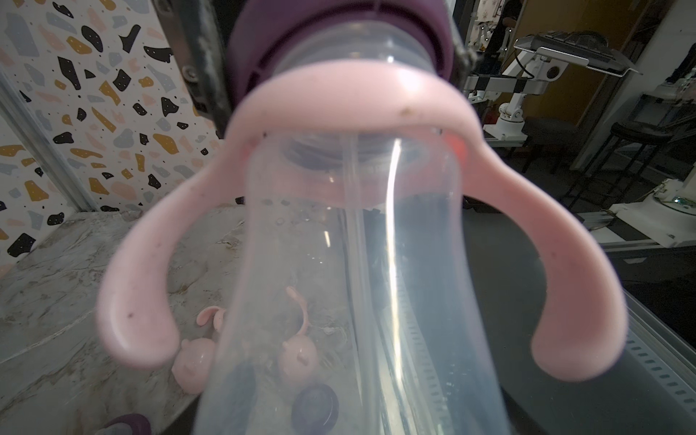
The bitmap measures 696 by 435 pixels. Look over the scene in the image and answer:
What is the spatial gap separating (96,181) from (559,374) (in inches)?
38.27

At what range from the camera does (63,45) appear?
499mm

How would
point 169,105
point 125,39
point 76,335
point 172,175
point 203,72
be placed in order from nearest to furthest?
point 203,72 < point 76,335 < point 125,39 < point 169,105 < point 172,175

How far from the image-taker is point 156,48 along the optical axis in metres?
0.524

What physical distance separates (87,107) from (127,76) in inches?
5.09

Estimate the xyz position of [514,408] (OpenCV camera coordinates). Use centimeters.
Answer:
(4.4, 4.3, 6.2)

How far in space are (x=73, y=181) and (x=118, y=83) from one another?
302 mm

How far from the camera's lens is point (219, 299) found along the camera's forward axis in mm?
483

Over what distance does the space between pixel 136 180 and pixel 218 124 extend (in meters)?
0.842

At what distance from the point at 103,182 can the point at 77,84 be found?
240mm

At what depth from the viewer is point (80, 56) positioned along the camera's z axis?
514 millimetres

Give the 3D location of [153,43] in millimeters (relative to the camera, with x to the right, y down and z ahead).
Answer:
(-407, -366, 518)

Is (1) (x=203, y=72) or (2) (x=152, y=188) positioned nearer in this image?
(1) (x=203, y=72)

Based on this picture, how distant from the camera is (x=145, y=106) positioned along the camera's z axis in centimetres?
58.6

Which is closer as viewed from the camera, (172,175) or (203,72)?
(203,72)

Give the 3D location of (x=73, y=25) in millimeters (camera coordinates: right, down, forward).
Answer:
(-538, -377, 485)

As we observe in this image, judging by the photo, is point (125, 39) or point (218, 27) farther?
point (125, 39)

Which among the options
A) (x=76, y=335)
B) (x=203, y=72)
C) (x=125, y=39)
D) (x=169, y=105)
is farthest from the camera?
(x=169, y=105)

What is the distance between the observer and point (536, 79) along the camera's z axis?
61.5 cm

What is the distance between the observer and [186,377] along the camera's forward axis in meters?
0.350

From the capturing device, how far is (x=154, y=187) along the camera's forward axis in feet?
2.326

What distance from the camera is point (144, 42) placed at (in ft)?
1.697

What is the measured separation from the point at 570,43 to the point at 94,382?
1103 mm
